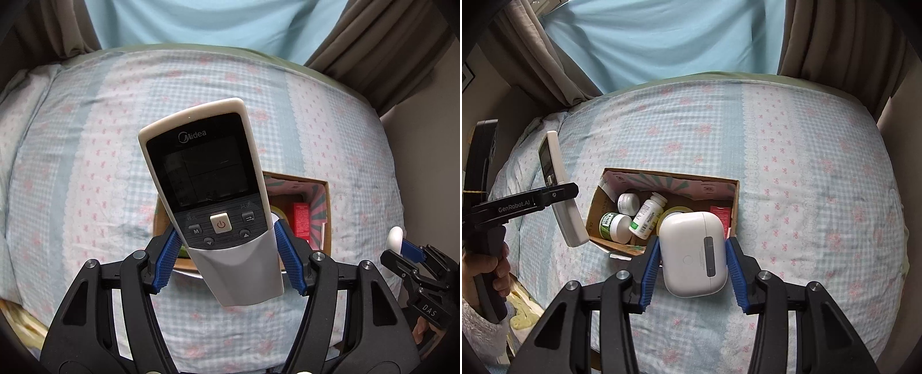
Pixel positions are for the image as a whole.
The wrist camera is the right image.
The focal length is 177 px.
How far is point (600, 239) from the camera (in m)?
0.359
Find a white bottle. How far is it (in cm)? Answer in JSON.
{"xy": [649, 216], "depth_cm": 37.8}
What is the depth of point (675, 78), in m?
0.613
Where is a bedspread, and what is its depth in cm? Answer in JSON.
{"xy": [807, 201], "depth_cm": 34.7}
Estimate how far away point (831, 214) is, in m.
0.320
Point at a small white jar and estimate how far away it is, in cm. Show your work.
Pixel: (628, 203)
Edge pixels: (628, 193), (628, 215)
Apparent size = 215 - 193 = 22 px
Actual size ≈ 5.2 cm
Depth = focal length · actual size / apparent size = 177 · 5.2 / 22 = 41.8 cm
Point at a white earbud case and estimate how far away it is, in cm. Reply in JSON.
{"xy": [694, 253], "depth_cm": 10.1}
